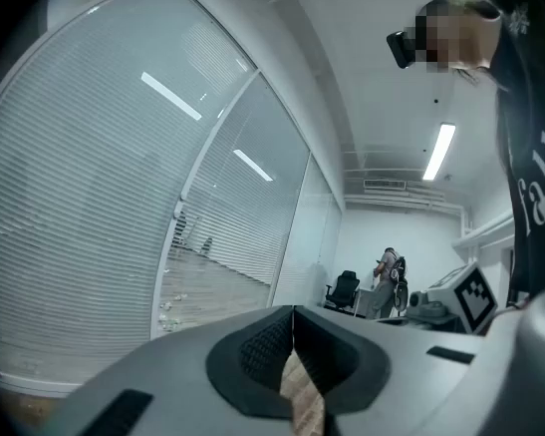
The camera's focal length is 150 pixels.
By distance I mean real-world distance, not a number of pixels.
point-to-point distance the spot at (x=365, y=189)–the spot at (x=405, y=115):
2.1 metres
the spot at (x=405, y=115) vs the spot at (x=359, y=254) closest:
The spot at (x=405, y=115)
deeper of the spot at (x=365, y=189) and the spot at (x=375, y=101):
The spot at (x=365, y=189)
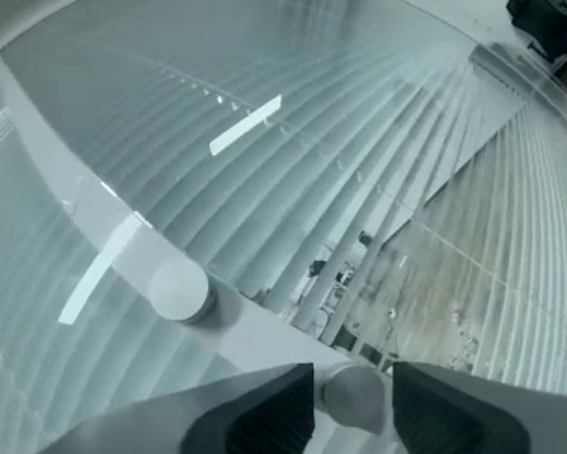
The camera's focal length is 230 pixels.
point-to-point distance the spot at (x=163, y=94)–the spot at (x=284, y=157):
0.2 metres
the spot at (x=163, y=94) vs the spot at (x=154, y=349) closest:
The spot at (x=154, y=349)
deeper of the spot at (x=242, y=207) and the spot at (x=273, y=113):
The spot at (x=273, y=113)
